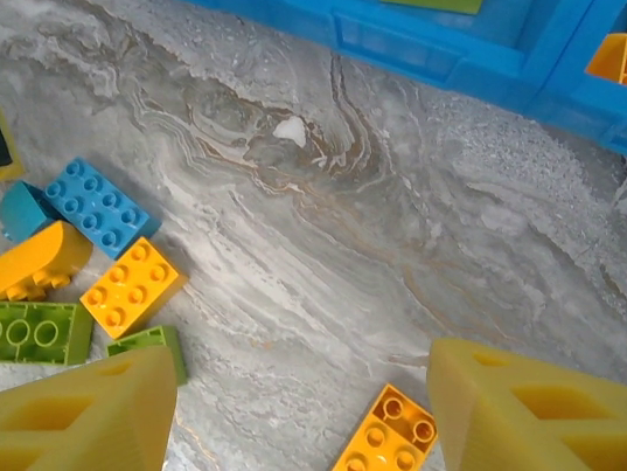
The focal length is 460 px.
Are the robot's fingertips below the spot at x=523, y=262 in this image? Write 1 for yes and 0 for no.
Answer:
1
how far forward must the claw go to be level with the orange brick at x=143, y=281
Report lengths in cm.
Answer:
13.2
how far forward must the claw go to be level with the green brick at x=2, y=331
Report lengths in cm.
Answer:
11.9
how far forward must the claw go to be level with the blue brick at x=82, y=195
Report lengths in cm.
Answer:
17.0
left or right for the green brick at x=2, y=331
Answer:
left
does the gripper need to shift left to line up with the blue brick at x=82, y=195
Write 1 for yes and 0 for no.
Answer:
1
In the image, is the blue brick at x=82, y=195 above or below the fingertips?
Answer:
above
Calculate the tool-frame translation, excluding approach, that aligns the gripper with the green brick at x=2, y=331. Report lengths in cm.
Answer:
left by 15.8; down by 10.0
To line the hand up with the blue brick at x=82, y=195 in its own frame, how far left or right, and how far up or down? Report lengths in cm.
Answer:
left by 12.5; down by 4.4
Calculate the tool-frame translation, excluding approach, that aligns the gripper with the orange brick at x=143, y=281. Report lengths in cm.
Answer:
left by 8.3; down by 7.7
